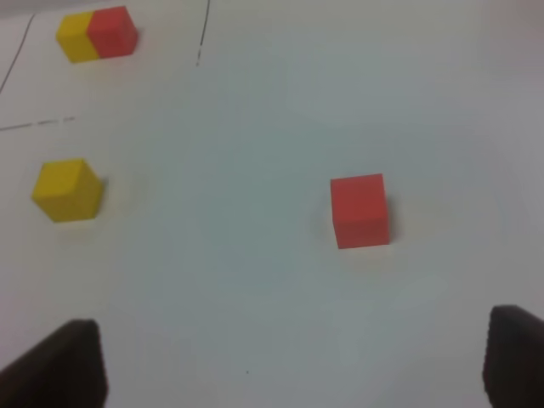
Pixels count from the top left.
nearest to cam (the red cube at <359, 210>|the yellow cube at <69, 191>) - the red cube
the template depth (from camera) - 53.6 centimeters
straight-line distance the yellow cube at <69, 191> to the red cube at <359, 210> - 22.0 centimeters
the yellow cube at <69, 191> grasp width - 5.7 centimeters
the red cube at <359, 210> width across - 3.6 centimeters
